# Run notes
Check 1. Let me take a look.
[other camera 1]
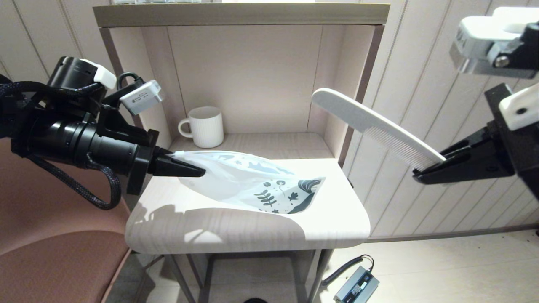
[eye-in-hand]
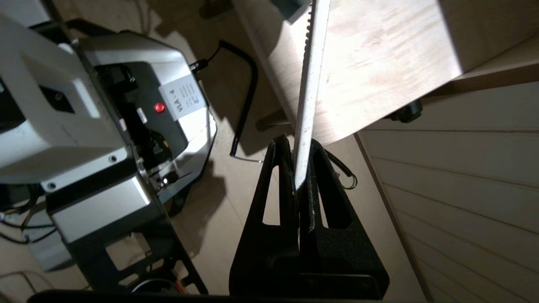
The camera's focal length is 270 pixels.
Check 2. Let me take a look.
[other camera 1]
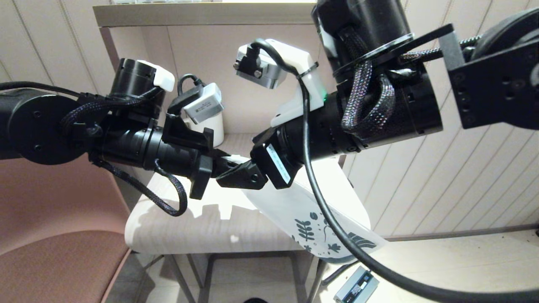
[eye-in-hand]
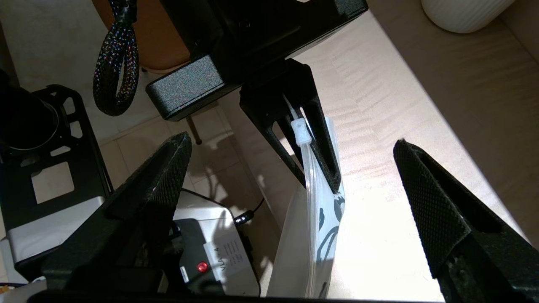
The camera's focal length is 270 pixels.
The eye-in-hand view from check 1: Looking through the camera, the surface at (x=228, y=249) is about 1.07 metres away.
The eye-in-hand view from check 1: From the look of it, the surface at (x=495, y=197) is 0.62 metres from the camera.
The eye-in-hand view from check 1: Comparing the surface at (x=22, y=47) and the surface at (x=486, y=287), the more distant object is the surface at (x=486, y=287).
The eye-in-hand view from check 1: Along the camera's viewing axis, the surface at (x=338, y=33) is 0.31 metres out.
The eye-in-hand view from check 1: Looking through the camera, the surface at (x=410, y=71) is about 0.33 metres away.
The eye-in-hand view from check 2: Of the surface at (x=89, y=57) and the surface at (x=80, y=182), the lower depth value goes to the surface at (x=80, y=182).
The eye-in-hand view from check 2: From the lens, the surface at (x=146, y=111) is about 1.11 metres away.
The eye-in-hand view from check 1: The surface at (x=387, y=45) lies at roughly 0.32 metres from the camera.
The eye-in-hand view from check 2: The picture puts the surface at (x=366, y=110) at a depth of 0.30 metres.
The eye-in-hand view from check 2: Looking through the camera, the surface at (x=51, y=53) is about 1.19 metres away.
